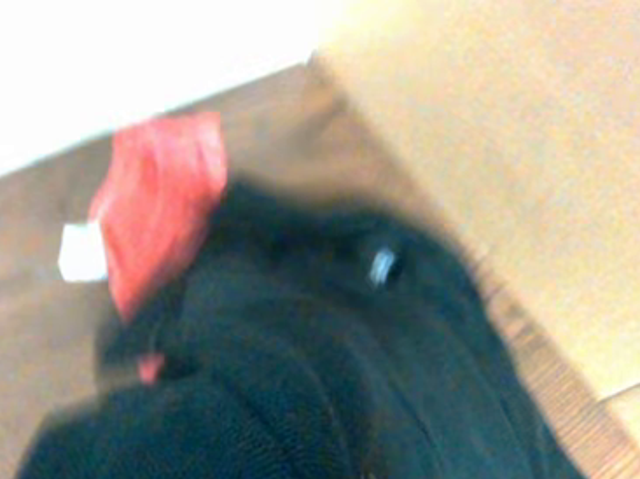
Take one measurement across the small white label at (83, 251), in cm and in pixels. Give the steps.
Actual span ≈ 3.1 cm
Edges: (61, 254), (104, 250)
Span in the image = √((104 - 61)² + (254 - 250)²) = 43 px
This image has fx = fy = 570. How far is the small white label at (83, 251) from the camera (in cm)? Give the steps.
Distance from the camera = focal length × actual span / span in the image = 570 × 3.1 / 43 = 41.1 cm
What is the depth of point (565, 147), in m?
0.373
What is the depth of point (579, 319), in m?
0.431
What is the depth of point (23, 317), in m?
0.390
